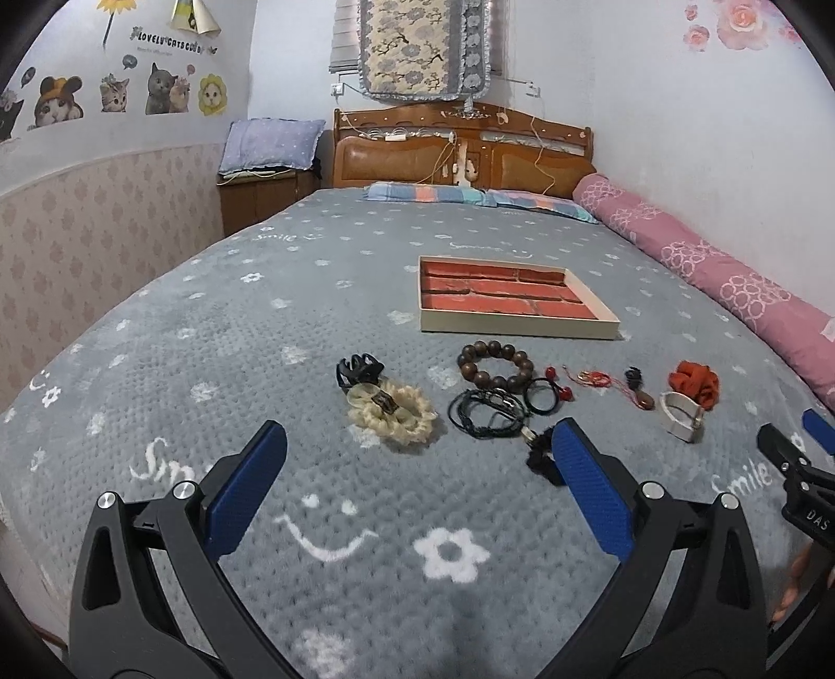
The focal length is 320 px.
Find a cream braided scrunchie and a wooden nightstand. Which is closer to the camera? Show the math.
Cream braided scrunchie: at (401, 428), depth: about 27.2 cm
Wooden nightstand: at (250, 201), depth: about 173.4 cm
Comparison: 27.2 < 173.4
Closer: cream braided scrunchie
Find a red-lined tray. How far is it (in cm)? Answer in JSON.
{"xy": [465, 295], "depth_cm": 57.1}
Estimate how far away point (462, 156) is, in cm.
182.5
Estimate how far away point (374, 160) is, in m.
1.830
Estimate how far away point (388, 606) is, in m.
0.151
